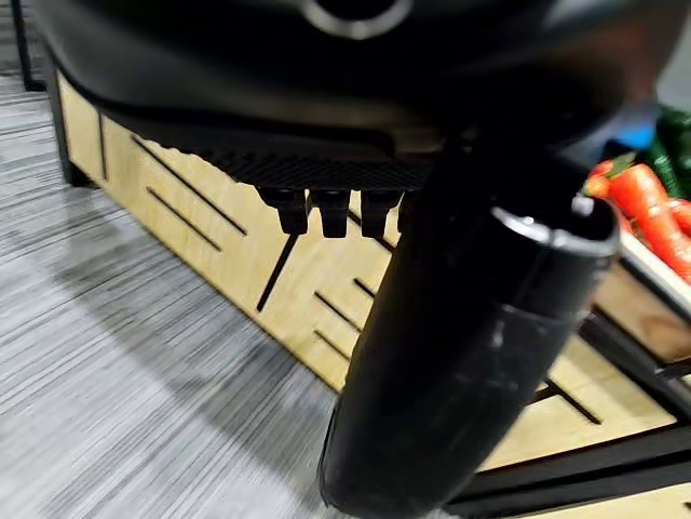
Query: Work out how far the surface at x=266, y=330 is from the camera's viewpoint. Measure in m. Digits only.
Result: 0.793
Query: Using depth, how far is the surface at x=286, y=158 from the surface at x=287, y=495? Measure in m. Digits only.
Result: 0.717
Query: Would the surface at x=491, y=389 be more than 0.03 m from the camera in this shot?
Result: yes
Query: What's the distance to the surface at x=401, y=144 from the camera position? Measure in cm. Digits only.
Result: 6.1
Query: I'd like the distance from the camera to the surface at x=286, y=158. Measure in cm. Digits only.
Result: 7.2
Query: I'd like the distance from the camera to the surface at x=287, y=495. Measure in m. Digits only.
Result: 0.620
